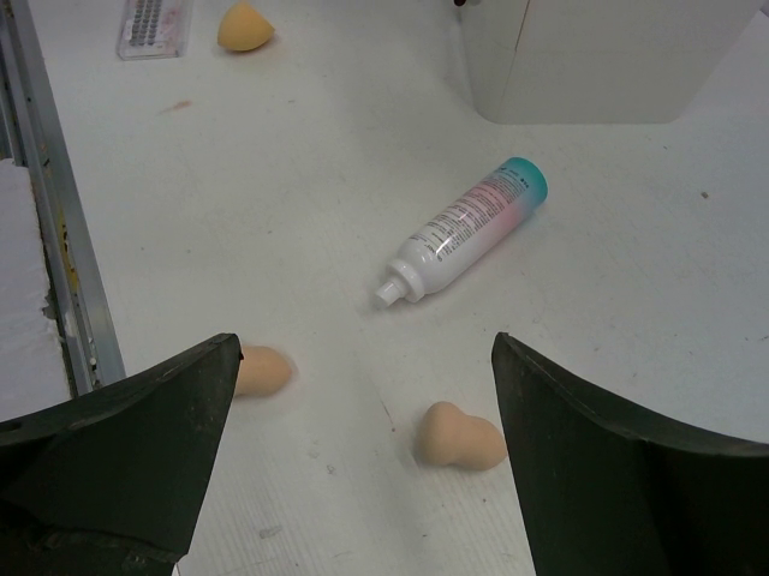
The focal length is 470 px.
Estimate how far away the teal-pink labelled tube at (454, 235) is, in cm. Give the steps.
True size ≈ 4.4 cm
Edges: (437, 214), (476, 261)
Size in the image = √((476 − 437)² + (261 − 214)²) = 61 px
Depth = focal length × true size / size in the image = 470 × 4.4 / 61 = 33.9 cm
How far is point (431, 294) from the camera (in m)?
0.36
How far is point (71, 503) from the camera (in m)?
0.07
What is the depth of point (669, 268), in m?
0.37
